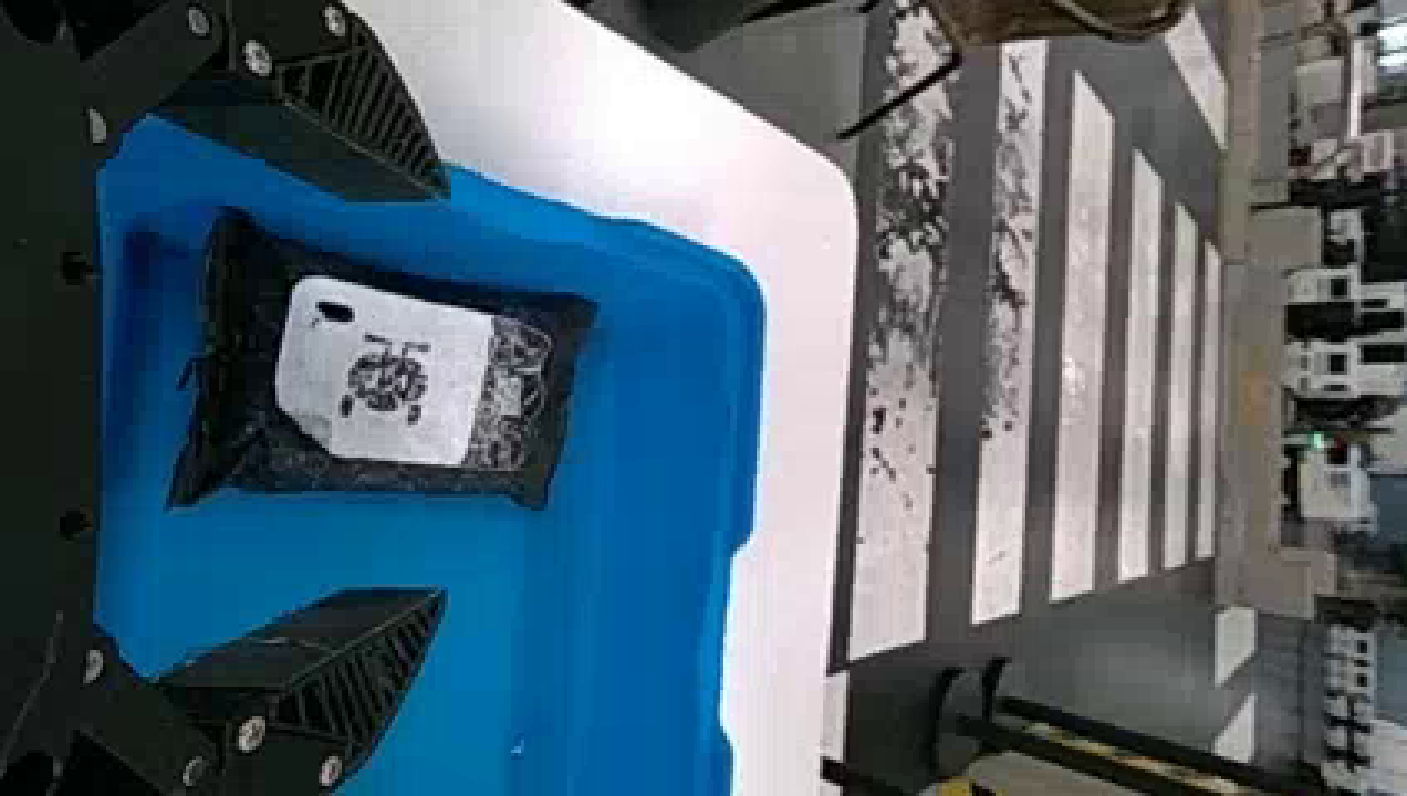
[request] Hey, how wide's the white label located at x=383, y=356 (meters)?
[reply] Maybe 0.06 meters.
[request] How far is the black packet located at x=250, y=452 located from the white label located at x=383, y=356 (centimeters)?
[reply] Around 5 centimeters, point to point.
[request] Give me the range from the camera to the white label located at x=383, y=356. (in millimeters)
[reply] The camera is 233 millimeters from the white label located at x=383, y=356.
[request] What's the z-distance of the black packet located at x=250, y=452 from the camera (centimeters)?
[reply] Roughly 22 centimeters.
